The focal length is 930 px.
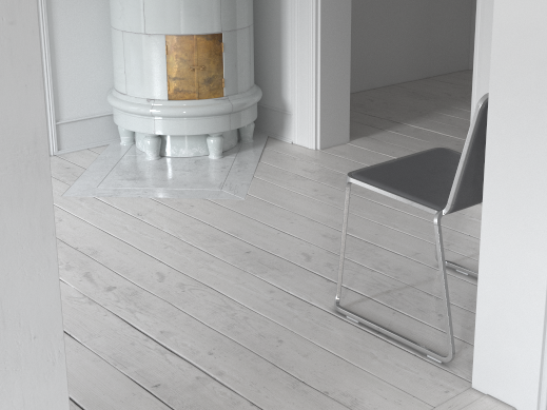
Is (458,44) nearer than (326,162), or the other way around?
(326,162)

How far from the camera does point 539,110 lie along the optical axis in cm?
220

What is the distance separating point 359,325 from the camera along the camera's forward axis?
2.96 metres

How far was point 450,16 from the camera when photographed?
643cm

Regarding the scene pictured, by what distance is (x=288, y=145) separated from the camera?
4861mm

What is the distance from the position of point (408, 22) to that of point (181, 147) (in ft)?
7.34

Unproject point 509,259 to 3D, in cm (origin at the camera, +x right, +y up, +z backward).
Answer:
(61, -14, -238)

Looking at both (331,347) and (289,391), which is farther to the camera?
(331,347)

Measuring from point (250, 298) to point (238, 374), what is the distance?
0.50 meters

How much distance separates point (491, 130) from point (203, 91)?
2.36m

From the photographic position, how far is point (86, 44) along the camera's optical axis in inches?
185

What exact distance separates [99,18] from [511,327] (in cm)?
300

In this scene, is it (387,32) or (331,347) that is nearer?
(331,347)

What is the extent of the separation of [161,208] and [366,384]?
1.63 metres

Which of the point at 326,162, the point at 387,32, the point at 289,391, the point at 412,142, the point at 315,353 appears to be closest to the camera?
the point at 289,391

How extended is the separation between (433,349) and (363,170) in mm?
597

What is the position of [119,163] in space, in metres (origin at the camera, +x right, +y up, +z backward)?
(-0.74, 0.20, -4.58)

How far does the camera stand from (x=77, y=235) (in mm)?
3716

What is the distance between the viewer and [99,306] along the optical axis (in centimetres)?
313

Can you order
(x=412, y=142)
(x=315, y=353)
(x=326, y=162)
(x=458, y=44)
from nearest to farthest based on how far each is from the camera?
(x=315, y=353) → (x=326, y=162) → (x=412, y=142) → (x=458, y=44)

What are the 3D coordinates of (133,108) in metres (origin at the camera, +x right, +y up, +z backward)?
(-0.67, 0.47, -4.52)

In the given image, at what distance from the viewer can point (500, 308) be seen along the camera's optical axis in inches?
96.3

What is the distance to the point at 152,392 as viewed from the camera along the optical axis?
262 centimetres
